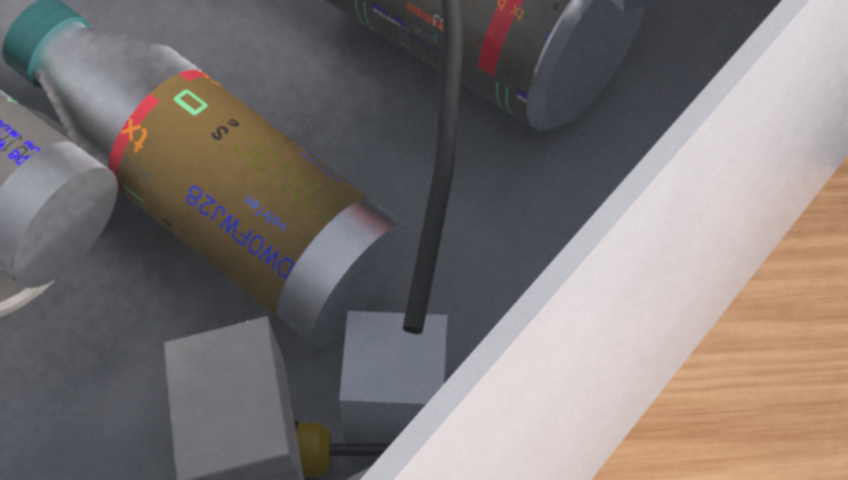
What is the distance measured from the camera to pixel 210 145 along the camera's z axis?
488 mm

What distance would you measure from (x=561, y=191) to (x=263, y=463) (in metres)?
0.171

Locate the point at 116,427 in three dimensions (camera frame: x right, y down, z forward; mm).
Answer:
(-103, 63, 498)

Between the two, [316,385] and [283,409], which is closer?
[283,409]

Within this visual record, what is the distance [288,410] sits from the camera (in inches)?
18.28

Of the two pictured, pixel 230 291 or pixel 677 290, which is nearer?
pixel 677 290

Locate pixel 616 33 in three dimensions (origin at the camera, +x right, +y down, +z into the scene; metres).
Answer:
(0.071, -0.076, 0.547)

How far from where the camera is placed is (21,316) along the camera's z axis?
20.55 inches

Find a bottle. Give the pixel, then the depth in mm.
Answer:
(212,170), 485 mm

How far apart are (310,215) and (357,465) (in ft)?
0.276

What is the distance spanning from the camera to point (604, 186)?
1.804ft

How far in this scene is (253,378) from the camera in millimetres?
457

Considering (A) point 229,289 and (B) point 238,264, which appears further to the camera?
(A) point 229,289

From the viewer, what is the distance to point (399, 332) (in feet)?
1.575

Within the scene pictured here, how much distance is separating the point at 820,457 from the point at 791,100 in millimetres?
134

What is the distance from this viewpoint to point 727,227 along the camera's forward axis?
44.8 cm

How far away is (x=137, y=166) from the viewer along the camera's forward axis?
19.48 inches

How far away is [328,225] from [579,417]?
0.353ft
